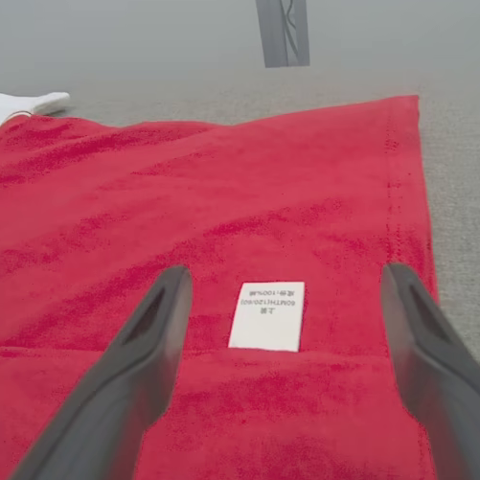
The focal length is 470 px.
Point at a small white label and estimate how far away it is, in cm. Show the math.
Location: (268, 303)
Opposite edges: (235, 312), (301, 317)
Apparent size = √((301 − 235)² + (317 − 312)²) = 66 px
True size ≈ 2.6 cm
Distance = focal length × true size ÷ apparent size = 470 × 2.6 ÷ 66 = 18.5 cm
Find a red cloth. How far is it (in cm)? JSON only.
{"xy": [13, 234], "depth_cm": 24.2}
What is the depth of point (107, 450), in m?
0.07
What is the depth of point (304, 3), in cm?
65.8
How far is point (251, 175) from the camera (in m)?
0.26
